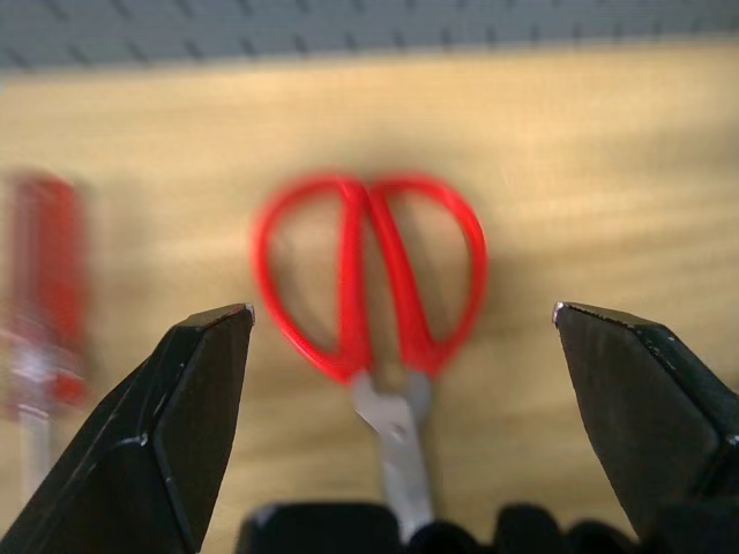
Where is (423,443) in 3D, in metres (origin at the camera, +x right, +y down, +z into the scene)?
(0.017, 0.052, 0.144)

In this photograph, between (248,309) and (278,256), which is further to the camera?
(278,256)

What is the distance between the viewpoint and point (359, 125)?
0.187 metres

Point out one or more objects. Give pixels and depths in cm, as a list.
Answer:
- scissors [370, 278]: 16.6 cm

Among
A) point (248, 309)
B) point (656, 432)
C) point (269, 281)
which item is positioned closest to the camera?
point (656, 432)

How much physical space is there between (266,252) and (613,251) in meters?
0.136

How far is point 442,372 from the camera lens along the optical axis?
0.502 ft

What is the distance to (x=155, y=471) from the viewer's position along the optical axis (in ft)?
0.201

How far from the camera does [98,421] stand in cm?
6.3

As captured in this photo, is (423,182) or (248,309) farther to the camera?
(423,182)

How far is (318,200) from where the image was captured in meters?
0.172

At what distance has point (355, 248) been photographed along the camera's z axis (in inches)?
6.31

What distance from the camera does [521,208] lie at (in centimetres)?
18.2

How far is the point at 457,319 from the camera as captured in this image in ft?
0.533

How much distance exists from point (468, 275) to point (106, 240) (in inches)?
5.07

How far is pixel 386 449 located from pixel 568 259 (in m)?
0.102

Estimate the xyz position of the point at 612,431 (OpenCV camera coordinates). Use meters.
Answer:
(0.044, 0.028, 0.083)

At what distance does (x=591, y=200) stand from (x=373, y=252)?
9.5 centimetres
